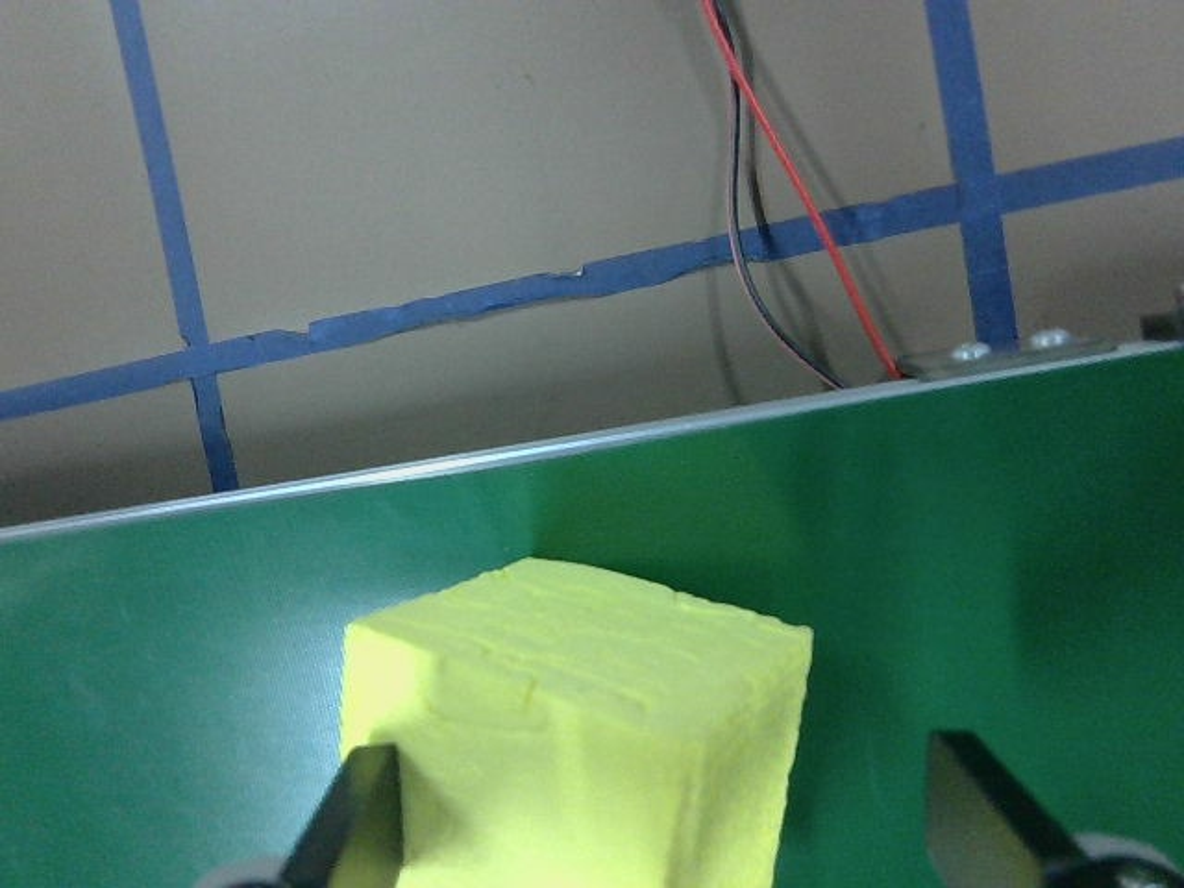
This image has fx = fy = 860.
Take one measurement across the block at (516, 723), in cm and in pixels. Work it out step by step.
Actual size ≈ 7.9 cm
Edge pixels: (343, 723), (798, 723)
Apparent size = 798 - 343 = 455 px
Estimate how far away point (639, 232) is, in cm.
24.1
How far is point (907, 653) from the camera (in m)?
0.17
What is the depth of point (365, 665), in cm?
14.1
